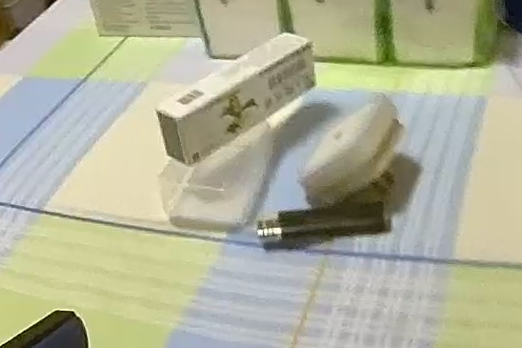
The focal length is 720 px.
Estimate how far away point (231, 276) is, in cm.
42.6
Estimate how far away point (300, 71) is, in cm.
51.2
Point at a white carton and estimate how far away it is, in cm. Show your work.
Pixel: (238, 101)
Edge pixels: (221, 70), (254, 125)
Apparent size = √((254 - 221)² + (125 - 70)²) = 64 px
Physical size ≈ 4.4 cm
Depth = focal length × physical size / apparent size = 720 × 4.4 / 64 = 49.5 cm
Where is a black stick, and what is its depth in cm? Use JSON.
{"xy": [324, 225], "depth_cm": 43.8}
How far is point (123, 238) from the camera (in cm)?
46.4
